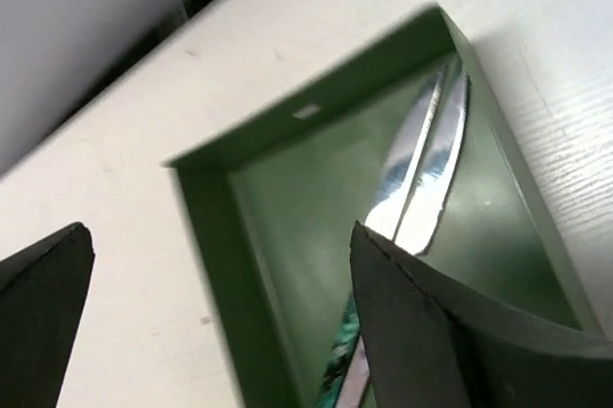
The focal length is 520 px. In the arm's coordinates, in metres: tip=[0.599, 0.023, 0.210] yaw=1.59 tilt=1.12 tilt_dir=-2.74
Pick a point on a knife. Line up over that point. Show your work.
Knife: pixel (420, 218)
Going straight down, the gripper lands at: (427, 237)
Gap right in the image ~ -0.004 m
Gap up in the image ~ 0.010 m
Image right, in the arm's axes = (cos(yaw), sin(yaw)) = (cos(1.59), sin(1.59)) = (-0.019, 1.000)
Image up, in the arm's axes = (-sin(yaw), cos(yaw)) = (-1.000, -0.019)
Move = gap right * image right + gap up * image up = -0.004 * (-0.019, 1.000) + 0.010 * (-1.000, -0.019) = (-0.010, -0.004) m
Target = tip + move = (0.599, 0.023) + (-0.010, -0.004) = (0.589, 0.019) m
Distance to move = sqrt((-0.010)**2 + (-0.004)**2) = 0.011 m
Lined up to begin with (within 0.02 m)? 0.011 < 0.02, so yes
